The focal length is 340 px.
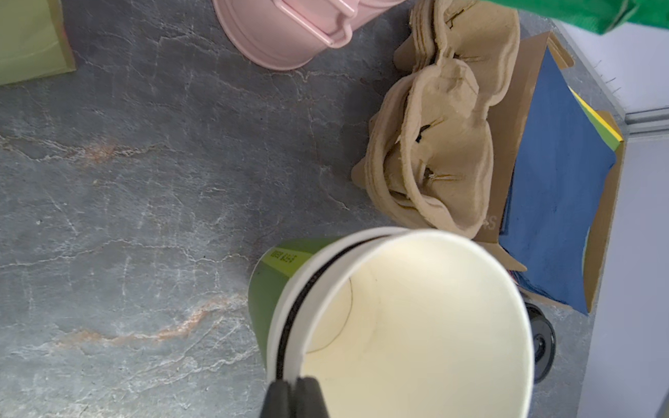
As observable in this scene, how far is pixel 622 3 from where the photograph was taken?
120mm

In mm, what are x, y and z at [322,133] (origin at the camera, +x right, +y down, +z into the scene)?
(-11, -56, 274)

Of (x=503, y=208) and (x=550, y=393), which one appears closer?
(x=503, y=208)

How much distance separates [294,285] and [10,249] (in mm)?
167

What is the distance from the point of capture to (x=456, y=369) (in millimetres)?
139

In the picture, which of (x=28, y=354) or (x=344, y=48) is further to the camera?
(x=344, y=48)

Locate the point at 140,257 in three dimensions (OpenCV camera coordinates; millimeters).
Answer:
(-119, 28, 197)

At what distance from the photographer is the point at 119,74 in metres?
0.19

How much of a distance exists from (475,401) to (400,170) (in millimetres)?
136

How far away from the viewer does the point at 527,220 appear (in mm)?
361

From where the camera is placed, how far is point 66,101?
0.562 feet

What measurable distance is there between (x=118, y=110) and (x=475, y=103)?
0.26m

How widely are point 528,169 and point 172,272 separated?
12.98 inches

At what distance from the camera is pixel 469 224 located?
27.1 cm

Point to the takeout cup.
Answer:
(415, 359)

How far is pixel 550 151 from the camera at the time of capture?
0.40 metres

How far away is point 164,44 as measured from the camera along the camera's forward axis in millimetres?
201
